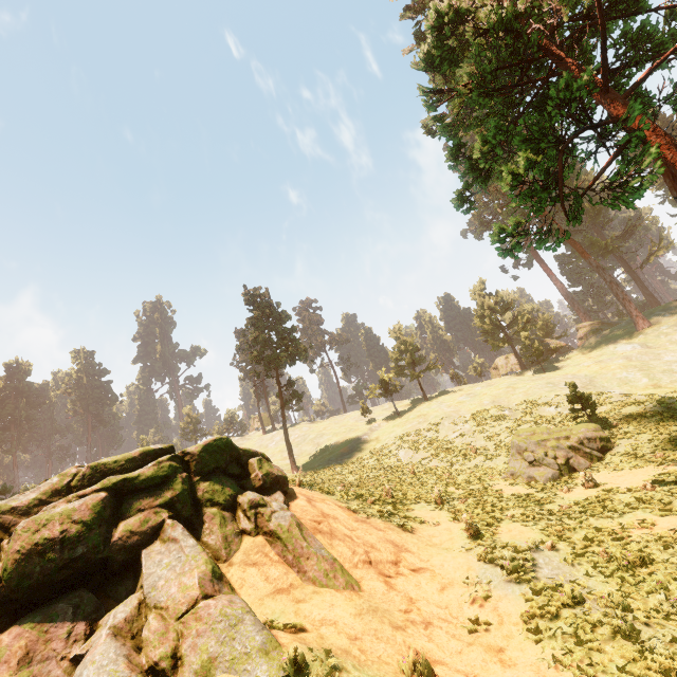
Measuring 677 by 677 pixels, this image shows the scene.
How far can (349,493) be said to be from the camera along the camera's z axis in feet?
56.9

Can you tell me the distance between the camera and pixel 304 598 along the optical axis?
8.91m

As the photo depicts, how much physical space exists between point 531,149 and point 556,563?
13281mm

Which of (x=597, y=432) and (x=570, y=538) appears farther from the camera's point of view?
(x=597, y=432)

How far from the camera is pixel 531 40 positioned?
39.3 feet

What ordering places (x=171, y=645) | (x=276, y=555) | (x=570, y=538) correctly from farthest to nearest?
1. (x=570, y=538)
2. (x=276, y=555)
3. (x=171, y=645)

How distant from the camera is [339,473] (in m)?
33.1

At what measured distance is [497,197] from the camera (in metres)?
55.1

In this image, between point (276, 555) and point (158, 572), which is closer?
point (158, 572)

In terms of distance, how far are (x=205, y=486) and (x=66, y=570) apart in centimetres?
381

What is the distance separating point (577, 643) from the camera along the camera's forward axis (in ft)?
24.5

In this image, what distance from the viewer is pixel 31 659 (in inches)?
284

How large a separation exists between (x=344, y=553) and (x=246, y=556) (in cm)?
308

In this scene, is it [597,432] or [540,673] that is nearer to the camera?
[540,673]

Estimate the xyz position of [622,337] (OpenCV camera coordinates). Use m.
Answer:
(39.25, -0.07, 46.78)

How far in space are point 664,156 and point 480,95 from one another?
261 inches

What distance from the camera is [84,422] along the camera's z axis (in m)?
77.6

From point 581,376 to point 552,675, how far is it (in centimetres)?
3843

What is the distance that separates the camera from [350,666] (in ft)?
22.0

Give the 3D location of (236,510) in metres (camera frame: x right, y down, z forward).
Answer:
(-3.42, 5.76, 11.34)

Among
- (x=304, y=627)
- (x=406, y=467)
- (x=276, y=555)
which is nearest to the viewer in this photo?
(x=304, y=627)

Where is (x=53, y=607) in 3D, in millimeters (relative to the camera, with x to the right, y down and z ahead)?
(-6770, 6394, 8039)

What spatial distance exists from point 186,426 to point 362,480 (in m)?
54.5
